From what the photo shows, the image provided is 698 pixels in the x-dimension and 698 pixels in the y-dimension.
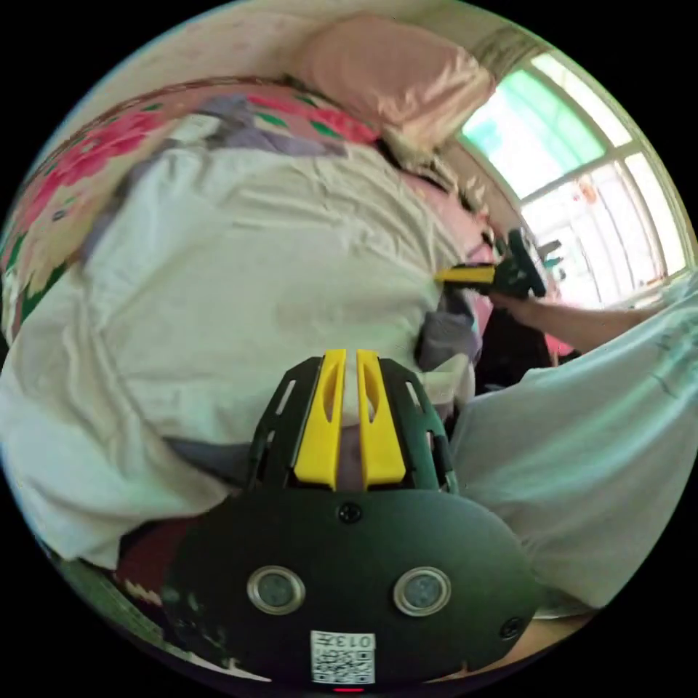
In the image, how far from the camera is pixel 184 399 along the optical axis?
156 mm

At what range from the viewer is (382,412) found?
3.26 inches

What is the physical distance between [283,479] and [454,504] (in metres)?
0.054

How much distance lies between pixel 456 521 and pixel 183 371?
230mm

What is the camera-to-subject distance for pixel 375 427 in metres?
0.077

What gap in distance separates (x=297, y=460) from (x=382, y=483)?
31 mm

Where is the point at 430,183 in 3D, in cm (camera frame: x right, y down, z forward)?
(35.0, -75.5, 67.6)

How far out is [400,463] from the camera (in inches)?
2.51

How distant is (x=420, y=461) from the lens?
64 millimetres

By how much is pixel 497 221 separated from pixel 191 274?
153.6 centimetres

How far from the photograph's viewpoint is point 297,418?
7.9cm

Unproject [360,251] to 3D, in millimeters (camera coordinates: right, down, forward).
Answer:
(15, -181, 336)

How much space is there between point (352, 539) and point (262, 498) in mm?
28

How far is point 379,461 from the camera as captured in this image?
6.5cm

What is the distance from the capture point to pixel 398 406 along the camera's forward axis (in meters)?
0.085

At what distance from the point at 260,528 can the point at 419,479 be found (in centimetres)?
5.1

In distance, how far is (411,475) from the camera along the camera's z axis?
6.0 cm

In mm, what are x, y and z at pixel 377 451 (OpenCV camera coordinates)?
(9, 35, 68)
